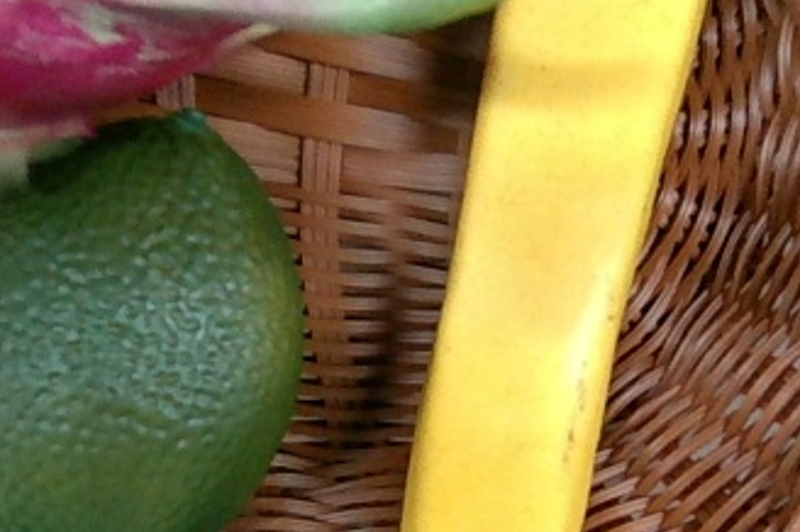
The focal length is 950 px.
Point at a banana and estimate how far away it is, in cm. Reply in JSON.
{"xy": [589, 64], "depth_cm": 14.8}
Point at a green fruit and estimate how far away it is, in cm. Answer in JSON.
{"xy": [106, 345], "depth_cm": 15.2}
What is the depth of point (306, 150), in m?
0.197
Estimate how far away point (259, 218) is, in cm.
16.6
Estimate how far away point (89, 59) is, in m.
0.120
